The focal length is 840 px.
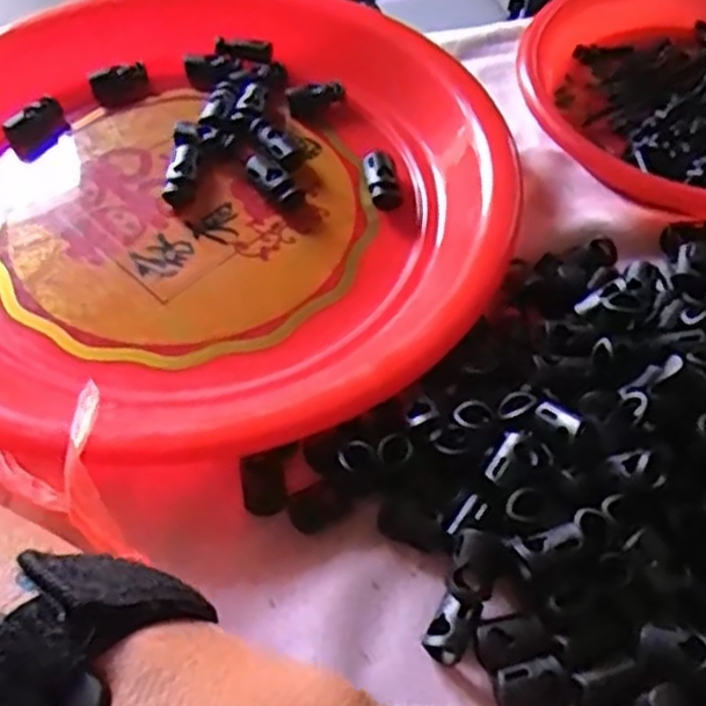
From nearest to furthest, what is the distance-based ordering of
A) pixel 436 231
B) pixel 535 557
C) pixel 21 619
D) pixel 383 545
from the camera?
pixel 21 619, pixel 535 557, pixel 383 545, pixel 436 231

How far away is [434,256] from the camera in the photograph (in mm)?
329

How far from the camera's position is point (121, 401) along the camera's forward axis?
0.294m

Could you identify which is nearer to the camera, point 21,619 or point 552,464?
point 21,619

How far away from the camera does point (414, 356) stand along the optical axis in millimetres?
281

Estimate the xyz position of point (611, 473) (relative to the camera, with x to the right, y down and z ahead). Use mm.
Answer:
(79, 37, 256)

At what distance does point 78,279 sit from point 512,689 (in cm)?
21.5

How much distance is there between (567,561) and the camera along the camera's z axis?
0.242 metres

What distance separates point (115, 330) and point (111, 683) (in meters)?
0.170

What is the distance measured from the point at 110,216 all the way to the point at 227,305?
7.1cm

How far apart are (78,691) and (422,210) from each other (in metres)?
0.239

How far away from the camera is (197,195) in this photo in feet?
1.143

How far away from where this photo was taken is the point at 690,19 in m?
0.419

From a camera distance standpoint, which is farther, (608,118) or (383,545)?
(608,118)

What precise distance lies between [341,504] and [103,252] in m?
0.147

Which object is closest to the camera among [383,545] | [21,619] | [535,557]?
[21,619]

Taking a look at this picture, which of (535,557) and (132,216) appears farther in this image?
(132,216)

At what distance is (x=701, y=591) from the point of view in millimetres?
236

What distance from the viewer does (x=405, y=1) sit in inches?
27.78

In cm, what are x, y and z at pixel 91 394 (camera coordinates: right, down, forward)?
(-7.8, 1.2, 25.2)

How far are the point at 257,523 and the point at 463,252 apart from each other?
12.6 cm

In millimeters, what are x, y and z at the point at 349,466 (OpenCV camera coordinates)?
(-1, 36, 267)

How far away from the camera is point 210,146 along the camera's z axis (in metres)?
0.359
